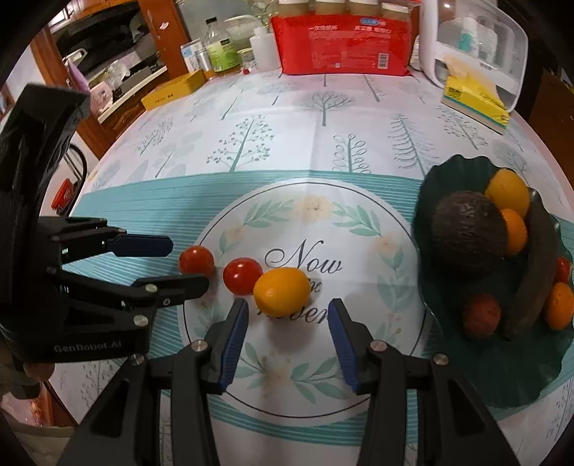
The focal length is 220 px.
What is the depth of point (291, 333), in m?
0.140
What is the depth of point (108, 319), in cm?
6.7
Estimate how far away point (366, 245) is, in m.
0.161
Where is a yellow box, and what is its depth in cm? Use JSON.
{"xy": [182, 86], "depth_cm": 40.8}
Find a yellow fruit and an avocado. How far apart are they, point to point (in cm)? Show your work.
Yellow fruit: at (282, 291), depth ≈ 12.8 cm
Avocado: at (469, 238), depth ≈ 9.5 cm
Gap in the image plane ≈ 11.3 cm
Depth gap = 12.8 - 9.5 = 3.3 cm
Total distance = √(gap in the image plane² + depth gap²) = √(11.3² + 3.3²) = 11.8 cm
